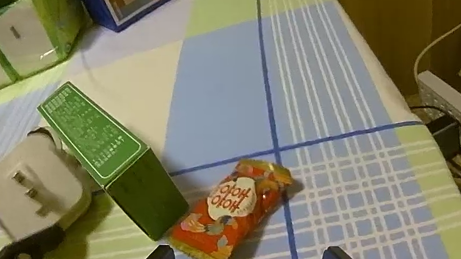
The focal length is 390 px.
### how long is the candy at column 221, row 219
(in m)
Somewhere around 0.069 metres.

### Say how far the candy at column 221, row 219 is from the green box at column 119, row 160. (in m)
Close to 0.060 metres.

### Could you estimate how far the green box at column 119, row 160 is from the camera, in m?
Looks like 0.188 metres.

